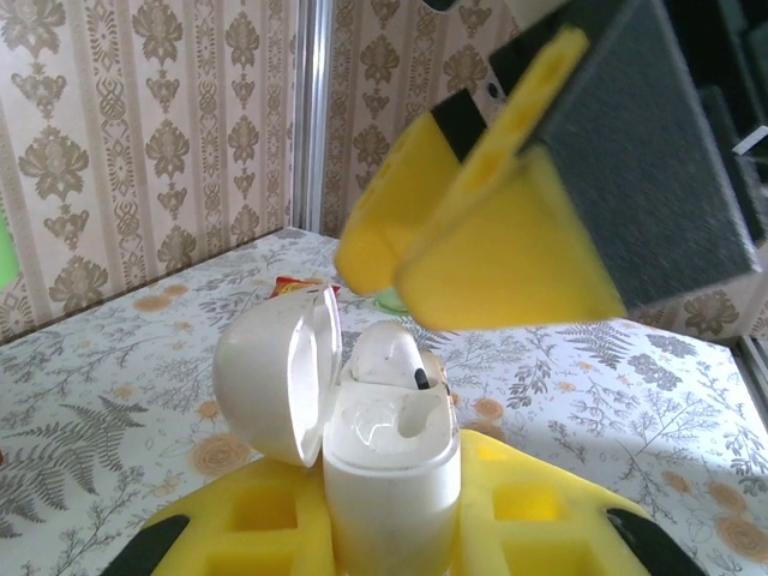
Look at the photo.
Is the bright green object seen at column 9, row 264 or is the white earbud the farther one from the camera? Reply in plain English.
Depth comparison of the bright green object seen at column 9, row 264 and the white earbud: the farther is the bright green object.
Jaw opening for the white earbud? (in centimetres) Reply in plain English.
Measured across, the white earbud comes to 1.3cm.
